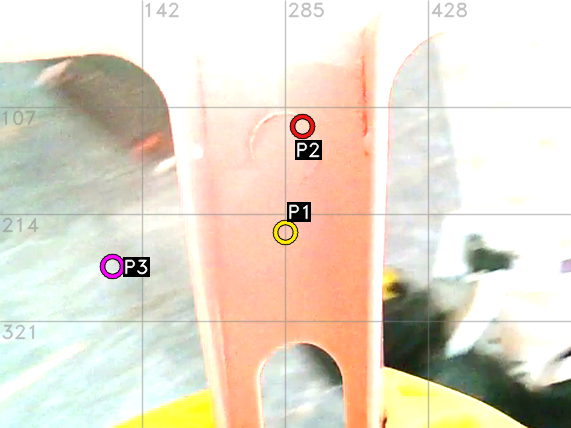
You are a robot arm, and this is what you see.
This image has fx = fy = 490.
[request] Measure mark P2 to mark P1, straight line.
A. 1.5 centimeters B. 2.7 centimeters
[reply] A. 1.5 centimeters
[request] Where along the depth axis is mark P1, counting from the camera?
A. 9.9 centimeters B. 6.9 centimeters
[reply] B. 6.9 centimeters
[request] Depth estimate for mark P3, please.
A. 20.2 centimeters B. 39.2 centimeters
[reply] B. 39.2 centimeters
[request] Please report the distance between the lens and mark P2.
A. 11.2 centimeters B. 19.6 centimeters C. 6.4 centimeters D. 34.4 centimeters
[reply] C. 6.4 centimeters
